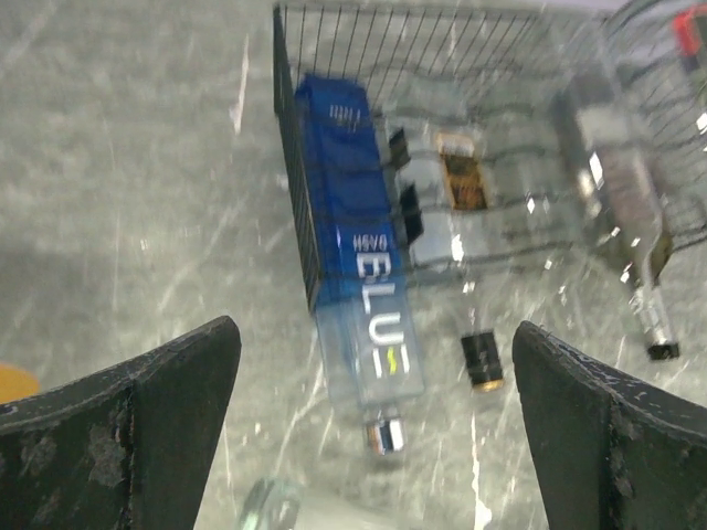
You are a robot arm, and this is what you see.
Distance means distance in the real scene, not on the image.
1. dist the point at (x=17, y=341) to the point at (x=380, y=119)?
36.4 cm
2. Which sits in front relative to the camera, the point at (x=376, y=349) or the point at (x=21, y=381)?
the point at (x=21, y=381)
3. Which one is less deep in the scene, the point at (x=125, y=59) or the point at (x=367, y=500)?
the point at (x=367, y=500)
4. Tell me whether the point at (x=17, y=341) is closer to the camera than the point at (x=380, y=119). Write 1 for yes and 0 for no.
1
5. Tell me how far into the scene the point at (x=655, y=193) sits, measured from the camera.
33.7 cm
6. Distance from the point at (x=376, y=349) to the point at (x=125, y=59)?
36.0 cm
